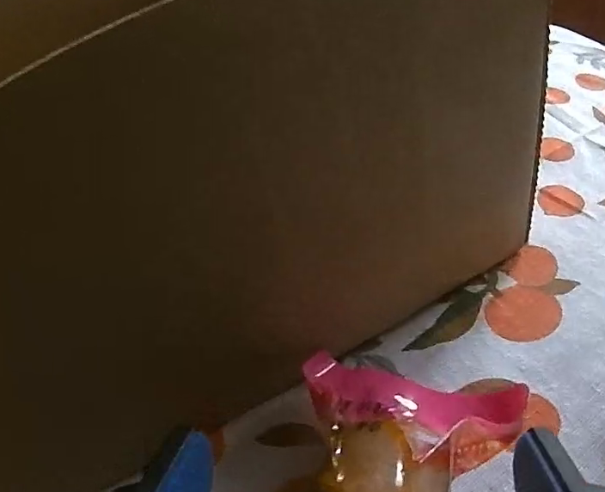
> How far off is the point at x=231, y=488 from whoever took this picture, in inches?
5.7 in.
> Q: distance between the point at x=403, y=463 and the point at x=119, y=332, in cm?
7.1 cm.
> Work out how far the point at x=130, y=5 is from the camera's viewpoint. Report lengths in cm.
27.4 cm.
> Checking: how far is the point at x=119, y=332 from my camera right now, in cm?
11.7 cm.
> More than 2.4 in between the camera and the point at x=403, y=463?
Yes.
